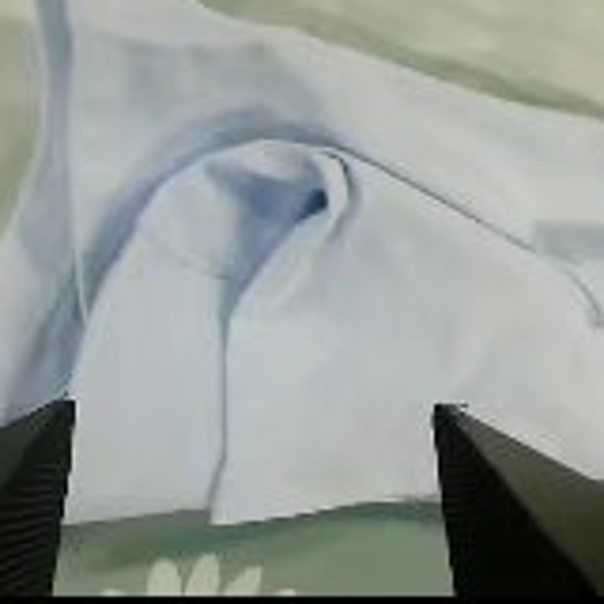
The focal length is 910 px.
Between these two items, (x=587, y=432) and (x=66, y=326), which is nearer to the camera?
(x=66, y=326)

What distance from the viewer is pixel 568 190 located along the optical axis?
426mm

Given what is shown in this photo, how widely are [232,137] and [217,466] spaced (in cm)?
12.7

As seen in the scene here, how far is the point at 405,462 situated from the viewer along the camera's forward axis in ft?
1.305

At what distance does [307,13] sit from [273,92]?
3.5cm

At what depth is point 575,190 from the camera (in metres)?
0.428

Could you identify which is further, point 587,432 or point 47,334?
point 587,432

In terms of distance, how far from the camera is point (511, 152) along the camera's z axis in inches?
16.00

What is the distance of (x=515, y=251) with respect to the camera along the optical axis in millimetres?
414

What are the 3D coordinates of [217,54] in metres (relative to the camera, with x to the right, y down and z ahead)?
(-0.031, -0.091, 0.333)

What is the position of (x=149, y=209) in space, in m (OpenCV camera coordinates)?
(-0.056, -0.034, 0.328)

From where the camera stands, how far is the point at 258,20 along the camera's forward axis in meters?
0.341

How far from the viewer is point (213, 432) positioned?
35.1cm

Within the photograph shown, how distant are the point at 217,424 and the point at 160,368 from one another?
3.4cm

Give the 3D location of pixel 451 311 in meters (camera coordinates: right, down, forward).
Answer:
(0.065, 0.004, 0.401)

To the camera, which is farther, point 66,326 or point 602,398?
point 602,398

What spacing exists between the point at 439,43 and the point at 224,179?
11.5 centimetres

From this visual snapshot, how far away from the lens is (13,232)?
304mm

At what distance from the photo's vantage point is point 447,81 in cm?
38.7

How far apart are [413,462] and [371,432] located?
2.7cm
